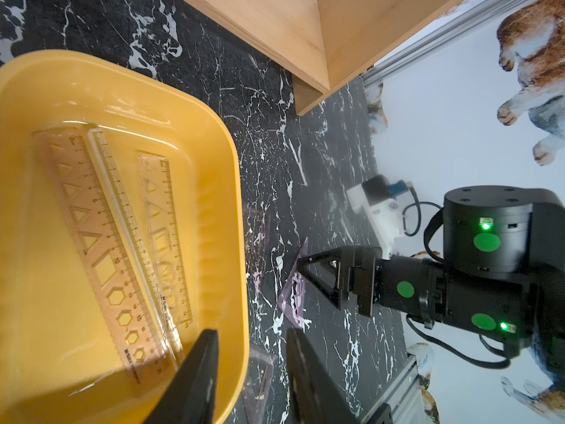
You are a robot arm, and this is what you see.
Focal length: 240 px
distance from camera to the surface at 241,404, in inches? 10.2 inches.
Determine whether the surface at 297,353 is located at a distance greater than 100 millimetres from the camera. No.
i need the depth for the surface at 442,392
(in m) I'd say 0.620 metres.
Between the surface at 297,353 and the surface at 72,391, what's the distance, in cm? I'd say 18.5 centimetres.
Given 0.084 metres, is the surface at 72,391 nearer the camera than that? No.
